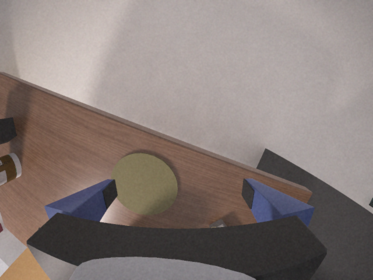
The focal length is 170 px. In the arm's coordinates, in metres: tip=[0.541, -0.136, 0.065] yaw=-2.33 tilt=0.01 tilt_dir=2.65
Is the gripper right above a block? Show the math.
Block: pixel (7, 130)
Where the gripper would land: (181, 154)
Error right in the picture ≈ -0.330 m
Error up in the picture ≈ 0.049 m
Picture right, in the arm's axes = (cos(yaw), sin(yaw)) = (cos(-2.33), sin(-2.33)) = (-0.688, -0.725)
Picture up, in the arm's axes = (-sin(yaw), cos(yaw)) = (0.725, -0.688)
Move = error right × picture right + error up × picture up = -0.330 × (-0.688, -0.725) + 0.049 × (0.725, -0.688) = (0.263, 0.206) m
Goal = tip + move = (0.541, -0.136) + (0.263, 0.206) = (0.804, 0.070) m
Length of the move = √(0.263² + 0.206²) = 0.334 m
Lined up (within 0.02 m)? 0.334 ≥ 0.02, so no
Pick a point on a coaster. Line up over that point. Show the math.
Coaster: pixel (144, 183)
Where the gripper would land: (181, 154)
Error right in the picture ≈ -0.051 m
Error up in the picture ≈ -0.038 m
Picture right, in the arm's axes = (cos(yaw), sin(yaw)) = (cos(-2.33), sin(-2.33)) = (-0.688, -0.725)
Picture up, in the arm's axes = (-sin(yaw), cos(yaw)) = (0.725, -0.688)
Move = error right × picture right + error up × picture up = -0.051 × (-0.688, -0.725) + (-0.038) × (0.725, -0.688) = (0.008, 0.063) m
Goal = tip + move = (0.541, -0.136) + (0.008, 0.063) = (0.549, -0.073) m
Length of the move = √(0.008² + 0.063²) = 0.064 m
Lined up before the move (within 0.02 m)? 0.064 ≥ 0.02, so no
